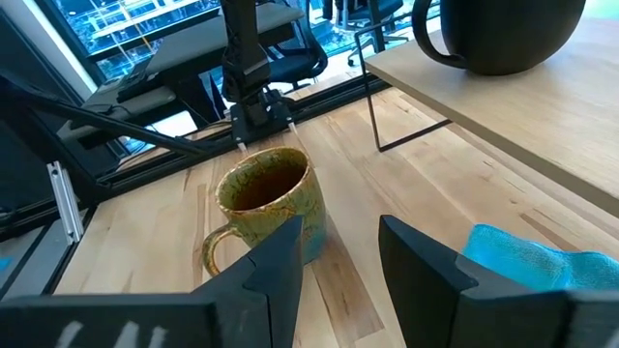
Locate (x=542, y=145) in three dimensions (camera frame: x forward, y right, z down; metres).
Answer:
(0.193, 0.140, -0.018)

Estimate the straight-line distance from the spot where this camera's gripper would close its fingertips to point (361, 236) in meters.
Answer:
0.267

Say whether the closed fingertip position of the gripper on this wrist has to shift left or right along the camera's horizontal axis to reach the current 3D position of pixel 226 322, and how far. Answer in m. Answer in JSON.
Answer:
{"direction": "left", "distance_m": 0.021}

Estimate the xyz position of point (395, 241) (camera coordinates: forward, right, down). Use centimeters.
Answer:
(8.9, 2.2, 1.9)

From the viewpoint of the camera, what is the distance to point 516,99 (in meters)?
0.240

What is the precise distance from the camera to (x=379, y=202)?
1.320 ft

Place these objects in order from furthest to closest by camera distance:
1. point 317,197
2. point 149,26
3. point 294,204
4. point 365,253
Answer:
point 149,26, point 365,253, point 317,197, point 294,204

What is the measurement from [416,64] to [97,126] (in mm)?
547

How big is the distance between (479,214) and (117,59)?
3.671m

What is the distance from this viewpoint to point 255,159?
35.6 centimetres

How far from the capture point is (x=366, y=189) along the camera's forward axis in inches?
16.97

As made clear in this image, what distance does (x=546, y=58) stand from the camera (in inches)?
10.27

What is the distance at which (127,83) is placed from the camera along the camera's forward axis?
40.75 inches

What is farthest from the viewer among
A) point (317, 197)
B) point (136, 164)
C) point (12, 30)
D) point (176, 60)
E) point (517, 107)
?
point (12, 30)

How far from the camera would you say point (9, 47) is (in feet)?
7.980

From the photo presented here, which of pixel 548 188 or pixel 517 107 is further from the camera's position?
pixel 548 188

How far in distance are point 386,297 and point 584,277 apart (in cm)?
16.1

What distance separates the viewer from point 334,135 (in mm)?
570

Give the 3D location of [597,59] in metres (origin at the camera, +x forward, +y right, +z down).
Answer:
(0.252, 0.226, -0.093)

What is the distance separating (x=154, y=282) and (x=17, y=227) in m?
0.432

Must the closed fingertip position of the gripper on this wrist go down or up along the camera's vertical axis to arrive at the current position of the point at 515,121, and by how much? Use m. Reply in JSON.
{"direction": "up", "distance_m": 0.056}

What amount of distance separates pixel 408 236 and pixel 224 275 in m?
0.050

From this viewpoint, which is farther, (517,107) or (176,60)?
(176,60)

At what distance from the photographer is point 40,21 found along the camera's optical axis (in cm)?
267.3

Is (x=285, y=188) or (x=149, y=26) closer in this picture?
(x=285, y=188)

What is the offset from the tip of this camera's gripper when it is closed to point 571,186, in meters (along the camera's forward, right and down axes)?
(0.064, 0.130, -0.012)

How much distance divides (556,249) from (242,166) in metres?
0.322
